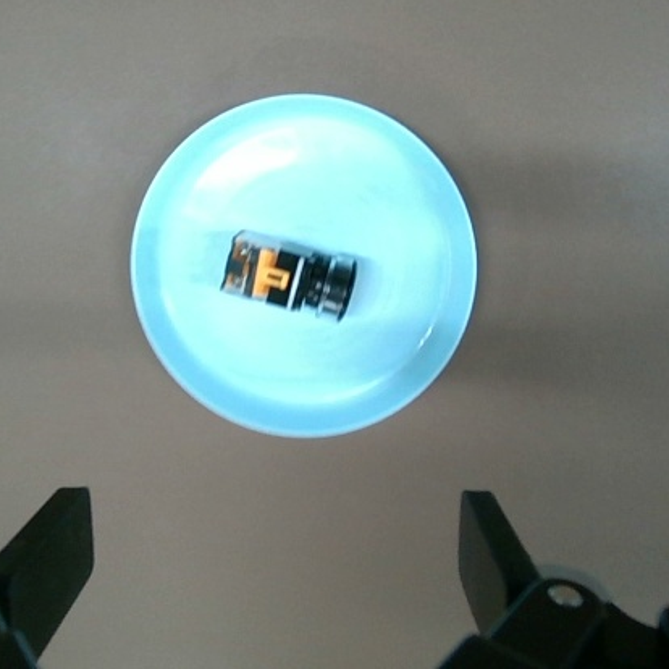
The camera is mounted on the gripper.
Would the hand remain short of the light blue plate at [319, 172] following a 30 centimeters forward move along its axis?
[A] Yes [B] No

[B] No

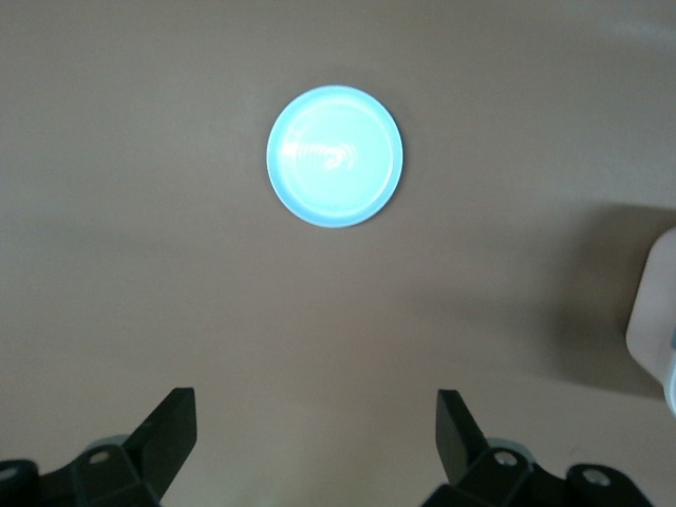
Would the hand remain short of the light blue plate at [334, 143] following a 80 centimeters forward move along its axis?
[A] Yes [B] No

[B] No

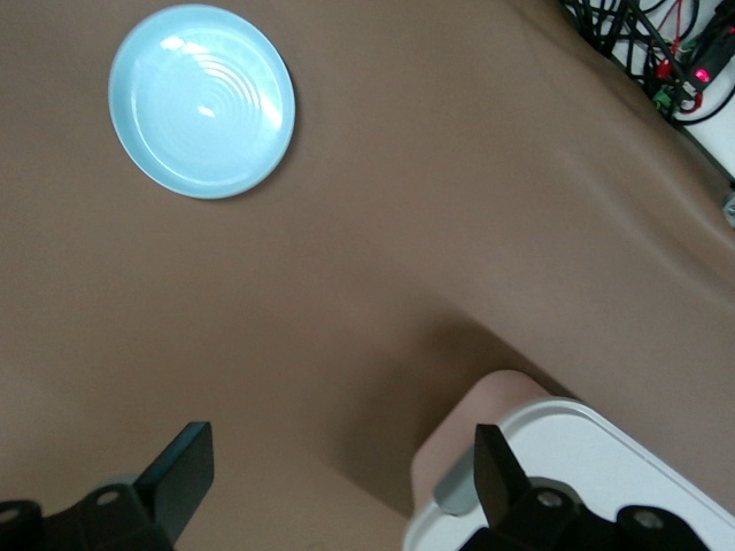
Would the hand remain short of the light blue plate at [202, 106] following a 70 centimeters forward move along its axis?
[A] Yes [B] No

[B] No

